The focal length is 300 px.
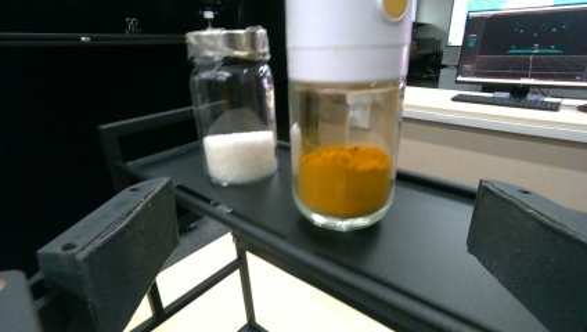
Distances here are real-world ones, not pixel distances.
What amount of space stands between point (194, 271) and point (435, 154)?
1.303m

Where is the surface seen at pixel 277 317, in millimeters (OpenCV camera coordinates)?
(-25, 247, 487)

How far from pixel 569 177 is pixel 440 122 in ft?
1.749

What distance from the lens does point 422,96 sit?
1.691 meters

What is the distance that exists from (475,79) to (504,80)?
137 mm

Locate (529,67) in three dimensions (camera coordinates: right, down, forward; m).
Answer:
(1.203, -0.503, 1.519)

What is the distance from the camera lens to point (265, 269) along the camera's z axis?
0.598m

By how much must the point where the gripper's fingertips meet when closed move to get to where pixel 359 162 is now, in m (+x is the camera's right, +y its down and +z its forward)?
(0.029, -0.008, 0.059)

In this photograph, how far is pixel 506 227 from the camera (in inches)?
3.13

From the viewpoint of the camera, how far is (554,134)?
3.855ft

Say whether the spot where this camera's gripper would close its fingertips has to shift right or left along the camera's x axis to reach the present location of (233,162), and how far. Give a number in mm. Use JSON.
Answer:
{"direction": "left", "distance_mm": 57}

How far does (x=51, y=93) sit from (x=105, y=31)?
276mm

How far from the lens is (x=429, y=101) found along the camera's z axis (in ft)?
5.106

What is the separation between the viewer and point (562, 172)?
1.215m

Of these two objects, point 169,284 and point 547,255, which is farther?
point 169,284

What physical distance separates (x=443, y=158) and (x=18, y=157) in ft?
5.469

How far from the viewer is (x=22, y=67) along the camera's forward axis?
87.9 centimetres

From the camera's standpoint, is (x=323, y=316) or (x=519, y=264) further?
(x=323, y=316)

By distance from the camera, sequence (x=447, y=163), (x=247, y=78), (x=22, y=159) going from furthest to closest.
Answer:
(x=447, y=163) → (x=22, y=159) → (x=247, y=78)

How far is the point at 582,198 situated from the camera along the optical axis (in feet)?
3.953

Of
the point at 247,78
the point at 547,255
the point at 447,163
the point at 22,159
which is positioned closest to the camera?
the point at 547,255

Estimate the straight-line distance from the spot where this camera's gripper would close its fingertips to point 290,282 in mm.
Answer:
499

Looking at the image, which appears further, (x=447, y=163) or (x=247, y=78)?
(x=447, y=163)

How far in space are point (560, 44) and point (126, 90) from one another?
194.0cm

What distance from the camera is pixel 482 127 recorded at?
1.323m

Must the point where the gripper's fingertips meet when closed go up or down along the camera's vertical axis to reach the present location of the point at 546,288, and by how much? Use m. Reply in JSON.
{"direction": "down", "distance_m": 0.022}

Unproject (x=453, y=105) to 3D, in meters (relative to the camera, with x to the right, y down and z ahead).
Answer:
(0.781, -0.292, 1.458)
